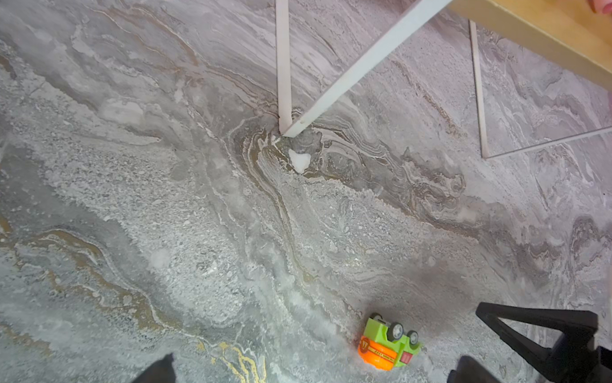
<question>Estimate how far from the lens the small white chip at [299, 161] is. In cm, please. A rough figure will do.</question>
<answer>26 cm.</answer>
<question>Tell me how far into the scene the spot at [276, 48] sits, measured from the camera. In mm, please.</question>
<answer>264 mm.</answer>
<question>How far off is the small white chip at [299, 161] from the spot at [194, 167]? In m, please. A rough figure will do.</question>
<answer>0.08 m.</answer>
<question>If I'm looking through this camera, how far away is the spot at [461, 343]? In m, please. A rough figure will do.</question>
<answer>0.32 m.</answer>
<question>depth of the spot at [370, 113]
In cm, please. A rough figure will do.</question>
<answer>30 cm.</answer>
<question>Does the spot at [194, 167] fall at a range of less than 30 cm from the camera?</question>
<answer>Yes.</answer>
